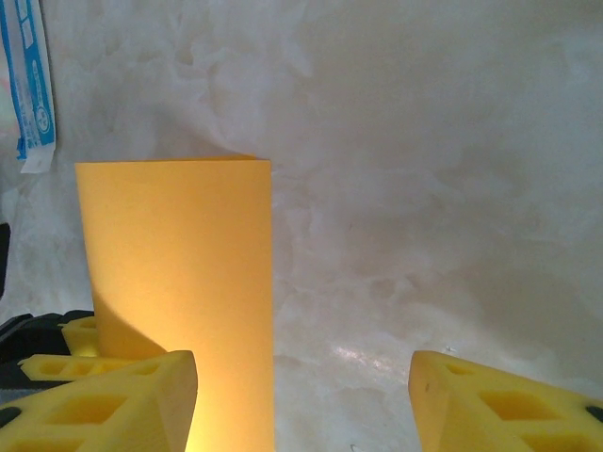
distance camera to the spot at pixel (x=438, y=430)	3.0in
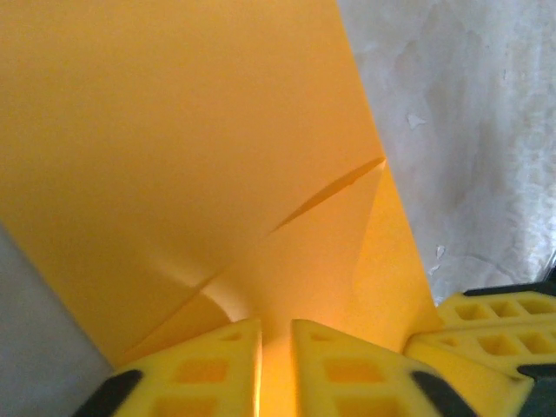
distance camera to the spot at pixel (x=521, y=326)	4.9in
